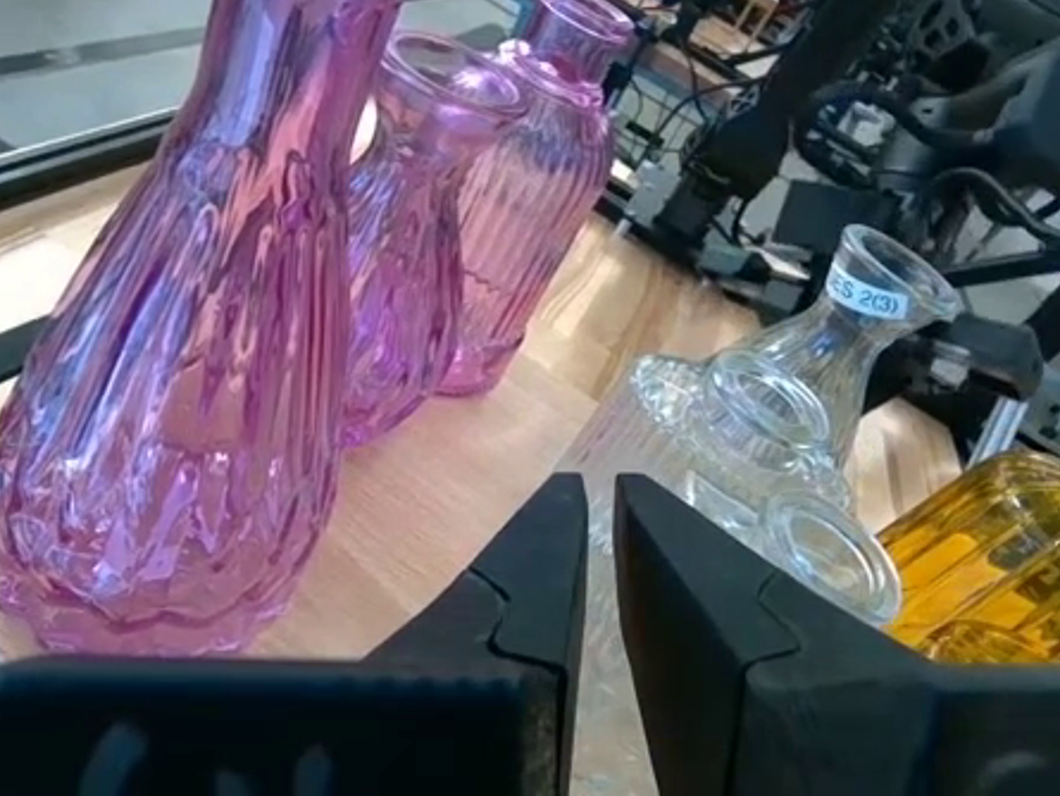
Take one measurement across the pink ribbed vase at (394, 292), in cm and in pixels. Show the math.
Actual size ~ 10.9 cm
Edges: (352, 443), (464, 49)
Size in the image = sqrt((464 - 352)**2 + (443 - 49)**2) = 410 px
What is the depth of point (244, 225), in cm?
11.8
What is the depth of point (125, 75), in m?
2.29
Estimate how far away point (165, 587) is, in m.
0.14
